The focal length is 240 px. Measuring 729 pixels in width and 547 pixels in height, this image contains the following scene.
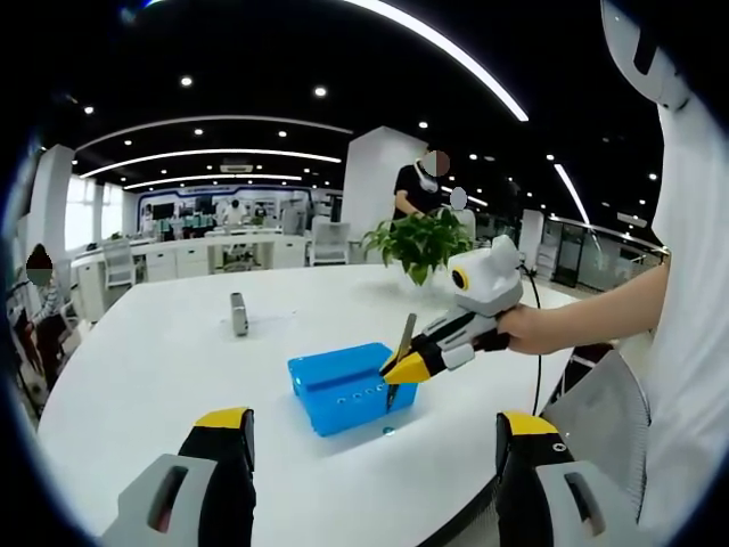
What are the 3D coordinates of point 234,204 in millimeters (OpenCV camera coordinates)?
(-3225, -2058, 4389)

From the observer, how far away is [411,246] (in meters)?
0.774

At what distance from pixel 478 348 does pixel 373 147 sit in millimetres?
3516

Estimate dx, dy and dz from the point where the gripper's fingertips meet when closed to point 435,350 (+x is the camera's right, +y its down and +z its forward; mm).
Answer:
(54, -4, 118)

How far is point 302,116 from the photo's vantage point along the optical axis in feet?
9.020

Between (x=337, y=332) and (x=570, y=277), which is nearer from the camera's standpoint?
(x=337, y=332)

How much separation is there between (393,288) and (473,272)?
2.367 ft

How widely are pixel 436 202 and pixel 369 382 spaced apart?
5.255ft

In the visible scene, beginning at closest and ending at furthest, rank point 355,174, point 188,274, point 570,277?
point 188,274 < point 355,174 < point 570,277

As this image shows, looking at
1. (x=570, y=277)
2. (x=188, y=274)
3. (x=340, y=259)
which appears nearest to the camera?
(x=188, y=274)

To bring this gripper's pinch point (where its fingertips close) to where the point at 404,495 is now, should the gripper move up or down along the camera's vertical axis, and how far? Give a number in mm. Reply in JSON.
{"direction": "down", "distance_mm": 149}

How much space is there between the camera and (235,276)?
91.5cm

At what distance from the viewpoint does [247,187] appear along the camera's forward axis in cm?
453.4

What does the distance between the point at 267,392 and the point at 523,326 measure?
35.8cm

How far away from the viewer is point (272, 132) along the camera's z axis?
10.969ft

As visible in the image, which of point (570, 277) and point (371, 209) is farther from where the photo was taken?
point (570, 277)

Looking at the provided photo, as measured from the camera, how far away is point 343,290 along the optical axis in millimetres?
874

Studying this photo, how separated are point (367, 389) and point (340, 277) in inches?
28.99

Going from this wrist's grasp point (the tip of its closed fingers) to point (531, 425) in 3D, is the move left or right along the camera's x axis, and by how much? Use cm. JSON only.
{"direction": "right", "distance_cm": 6.4}

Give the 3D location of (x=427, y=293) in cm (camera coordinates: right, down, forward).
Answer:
(19.6, -1.2, 94.2)

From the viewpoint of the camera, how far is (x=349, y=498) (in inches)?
7.04

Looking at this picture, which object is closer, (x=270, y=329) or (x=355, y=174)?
(x=270, y=329)

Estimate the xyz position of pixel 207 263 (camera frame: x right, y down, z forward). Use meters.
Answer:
(-1.805, -0.348, 2.066)

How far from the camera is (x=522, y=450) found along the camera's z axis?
64 millimetres

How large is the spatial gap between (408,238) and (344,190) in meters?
3.405

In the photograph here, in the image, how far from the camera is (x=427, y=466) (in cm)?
22.6

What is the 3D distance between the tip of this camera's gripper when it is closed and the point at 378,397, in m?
0.183
